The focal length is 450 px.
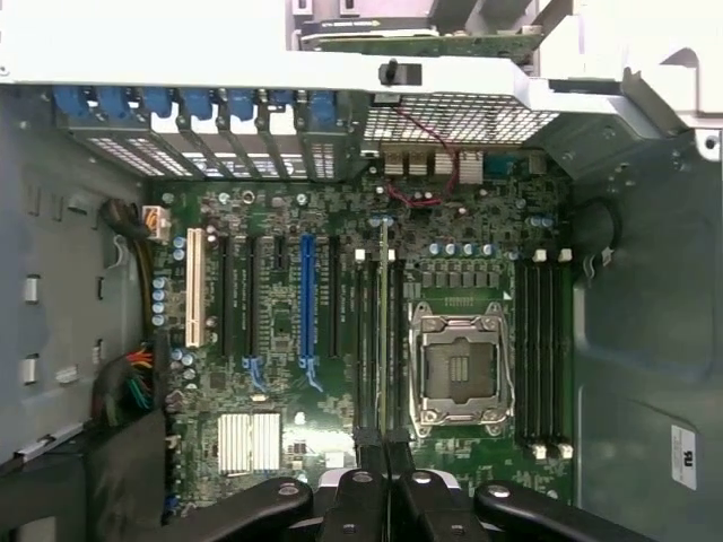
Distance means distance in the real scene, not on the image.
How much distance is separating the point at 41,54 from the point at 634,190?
322 millimetres

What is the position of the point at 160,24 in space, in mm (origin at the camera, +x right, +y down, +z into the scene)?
(-161, -204, 355)

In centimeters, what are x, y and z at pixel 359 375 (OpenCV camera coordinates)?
(-0.1, 7.5, 33.7)

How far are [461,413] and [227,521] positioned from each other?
0.937 ft

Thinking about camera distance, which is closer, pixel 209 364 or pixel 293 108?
pixel 293 108

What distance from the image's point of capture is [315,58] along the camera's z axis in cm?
19.2

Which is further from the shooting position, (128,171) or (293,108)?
(128,171)

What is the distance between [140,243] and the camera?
12.47 inches

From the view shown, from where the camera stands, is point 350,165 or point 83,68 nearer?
point 83,68

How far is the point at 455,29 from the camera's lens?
14.23 inches

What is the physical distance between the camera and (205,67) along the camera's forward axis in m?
0.189

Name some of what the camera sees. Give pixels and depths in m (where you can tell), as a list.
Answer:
- ram [384,329]
- socket [458,367]: 0.341 m

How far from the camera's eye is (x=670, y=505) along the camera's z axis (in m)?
0.246

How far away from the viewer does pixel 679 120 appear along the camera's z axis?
205 mm

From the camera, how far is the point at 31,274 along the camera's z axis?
8.35 inches

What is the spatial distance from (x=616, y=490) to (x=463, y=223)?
0.213 m

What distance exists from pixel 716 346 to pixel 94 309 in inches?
13.27

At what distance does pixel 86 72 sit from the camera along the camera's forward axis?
18.5 cm
